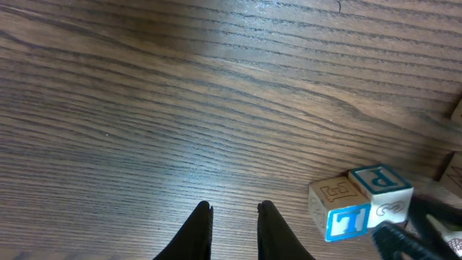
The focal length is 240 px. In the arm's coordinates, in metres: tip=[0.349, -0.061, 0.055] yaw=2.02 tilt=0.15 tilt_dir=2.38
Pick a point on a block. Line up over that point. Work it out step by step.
Block: at (339, 206)
Spot straight below the gripper: (217, 144)
Error right in the picture ≈ 0.077 m
Error up in the picture ≈ -0.036 m
Picture right, in the arm's axes = (cos(yaw), sin(yaw)) = (cos(2.02), sin(2.02)) = (-0.434, 0.901)
Picture up, in the arm's axes = (-sin(yaw), cos(yaw)) = (-0.901, -0.434)
Move = error right · picture right + error up · picture up = 0.077 · (-0.434, 0.901) + (-0.036) · (-0.901, -0.434) = (-0.001, 0.085) m
New position = tip + move = (0.349, -0.061) + (-0.001, 0.085) = (0.348, 0.024) m
Distance to move = √((-0.001)² + 0.085²) = 0.085 m
Lined up before the move (within 0.02 m)? 0.085 ≥ 0.02, so no
